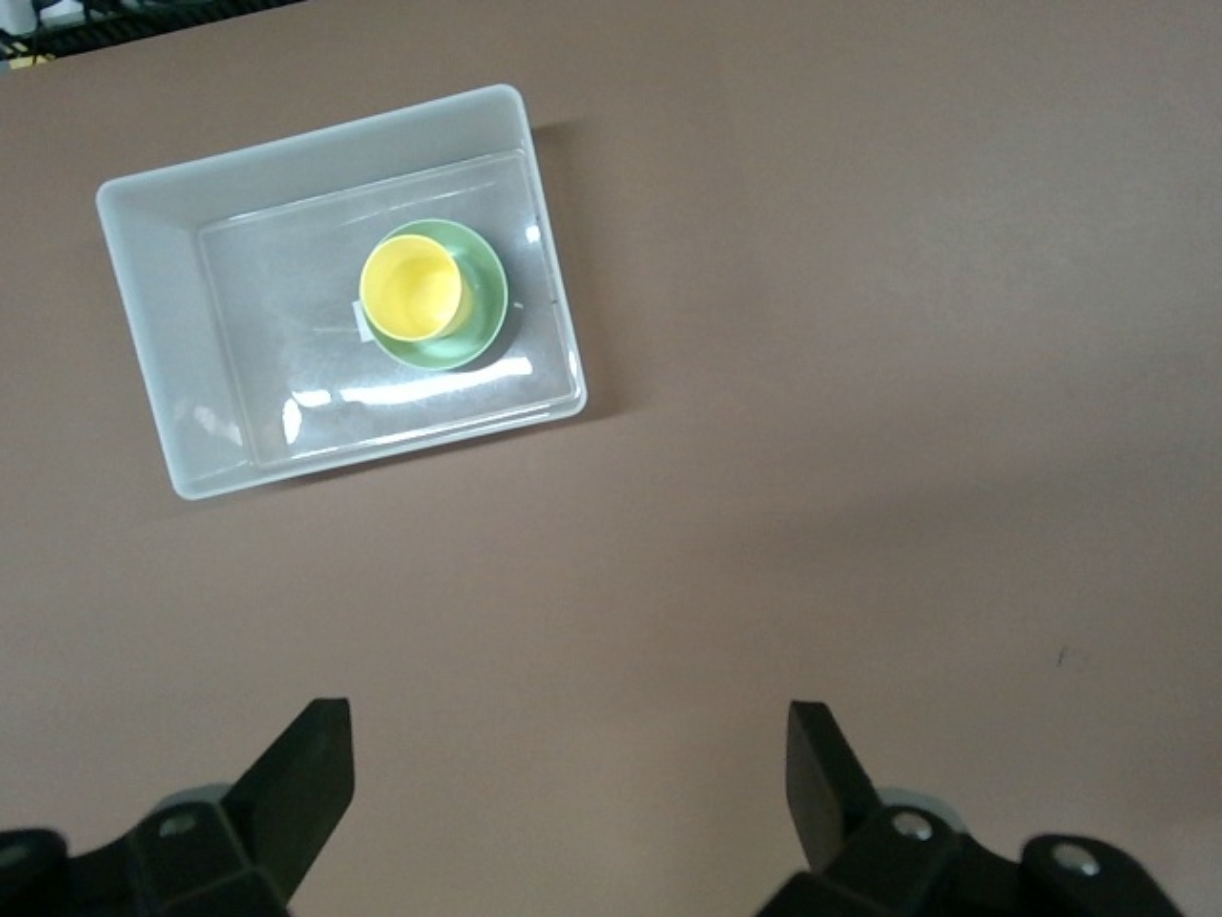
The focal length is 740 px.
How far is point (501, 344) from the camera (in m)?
0.637
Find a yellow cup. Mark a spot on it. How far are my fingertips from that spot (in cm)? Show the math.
Where the fingertips would meet: at (570, 746), depth ≈ 16.4 cm
Yellow cup: at (413, 291), depth ≈ 56.1 cm
Forward = object depth - fingertip depth = 56.1 - 16.4 = 39.7 cm
Right of the fingertips ≈ -14.4 cm
Down from the fingertips ≈ -19.5 cm
Straight-line distance = √(forward² + right² + down²) = √(39.7² + (-14.4)² + (-19.5)²) = 46.5 cm
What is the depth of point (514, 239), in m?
0.629
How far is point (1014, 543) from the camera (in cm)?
64.1
